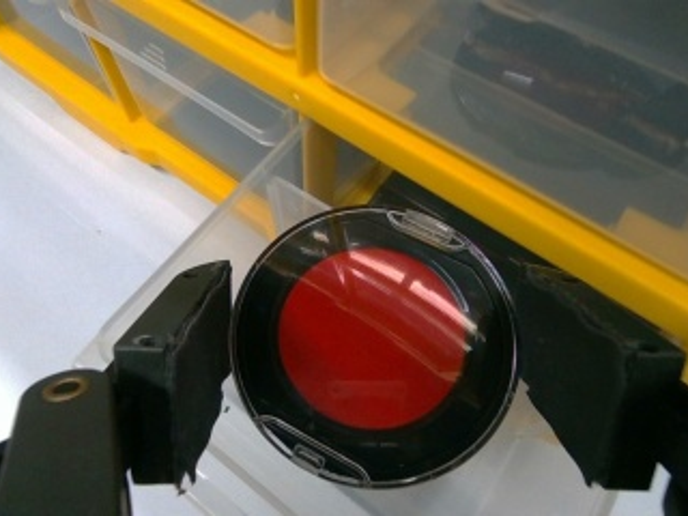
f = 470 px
i need the depth for the round compact at pixel (375, 334)
Answer:
I'd say 8.4 cm.
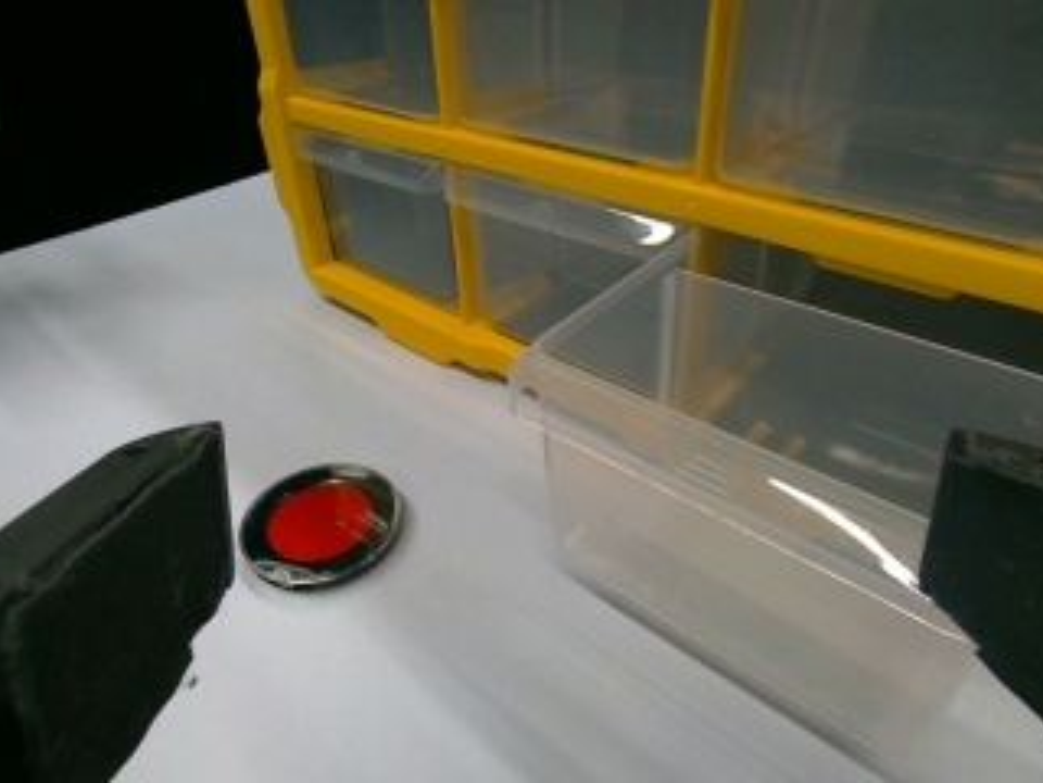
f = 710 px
i need the depth for the round compact at pixel (321, 526)
Answer:
I'd say 27.2 cm.
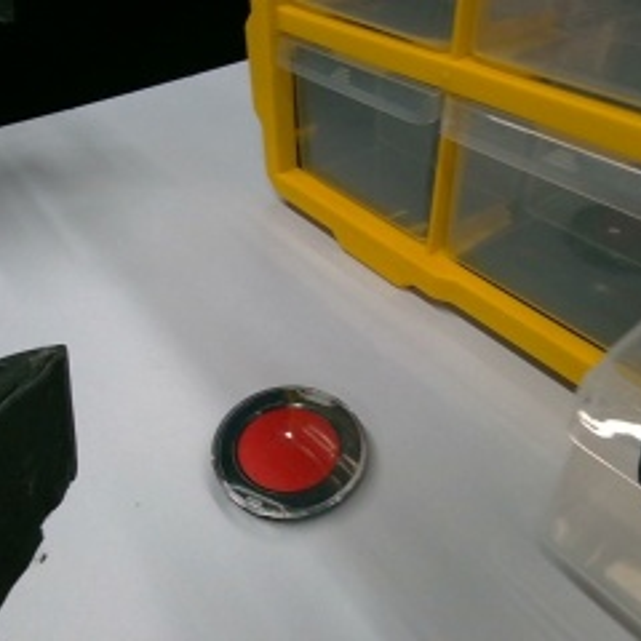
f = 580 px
i need the depth for the round compact at pixel (289, 442)
Answer:
I'd say 23.6 cm.
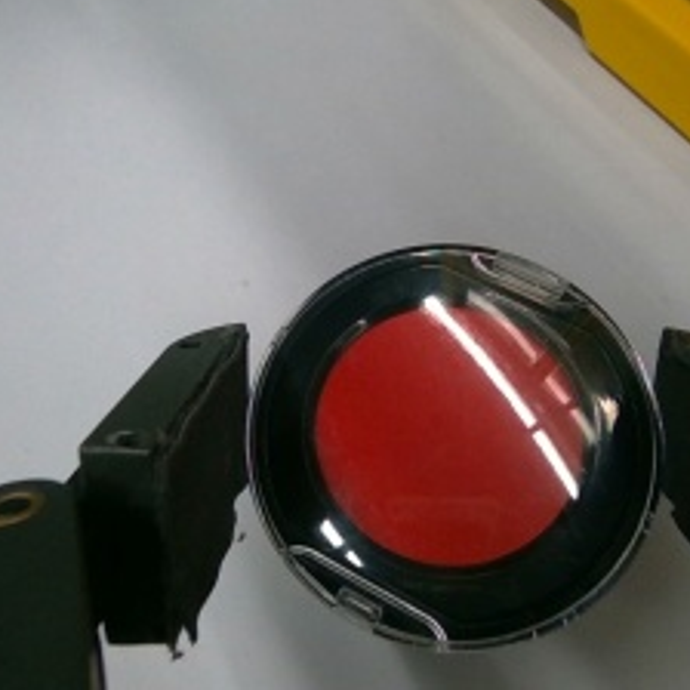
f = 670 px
i need the depth for the round compact at pixel (454, 429)
Answer:
I'd say 8.3 cm.
